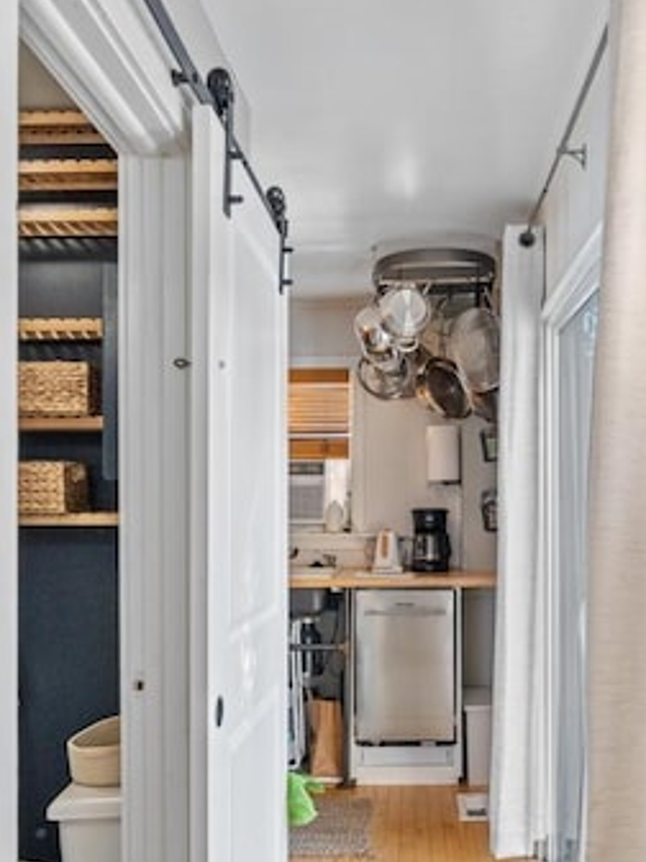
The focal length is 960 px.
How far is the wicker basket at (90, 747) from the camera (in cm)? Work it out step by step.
Edges: (106, 717), (106, 788)
True size ≈ 16.6 cm
Size in pixels = 788 − 717 = 71 px
Depth = focal length × true size / size in pixels = 960 × 16.6 / 71 = 224.5 cm
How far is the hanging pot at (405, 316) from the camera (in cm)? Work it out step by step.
Edges: (407, 285), (407, 346)
True size ≈ 26.1 cm
Size in pixels = 346 − 285 = 61 px
Depth = focal length × true size / size in pixels = 960 × 26.1 / 61 = 410.8 cm
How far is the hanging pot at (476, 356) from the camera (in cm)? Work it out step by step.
Edges: (473, 307), (472, 394)
True size ≈ 38.7 cm
Size in pixels = √((473 − 472)² + (394 − 307)²) = 87 px
Depth = focal length × true size / size in pixels = 960 × 38.7 / 87 = 427.0 cm
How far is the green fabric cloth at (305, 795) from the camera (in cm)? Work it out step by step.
Edges: (299, 772), (299, 828)
True size ≈ 20.7 cm
Size in pixels = 828 − 772 = 56 px
Depth = focal length × true size / size in pixels = 960 × 20.7 / 56 = 354.9 cm
